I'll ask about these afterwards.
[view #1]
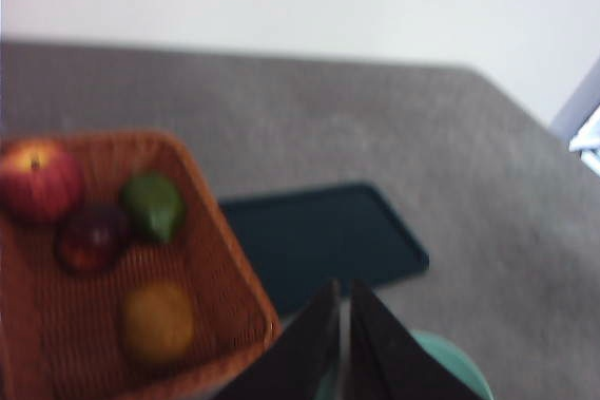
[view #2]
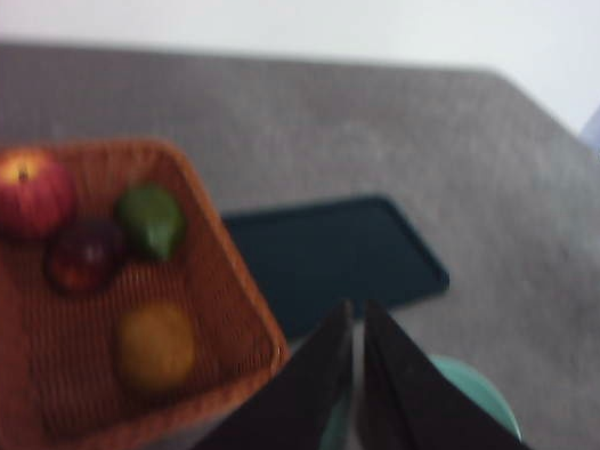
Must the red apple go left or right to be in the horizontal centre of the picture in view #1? right
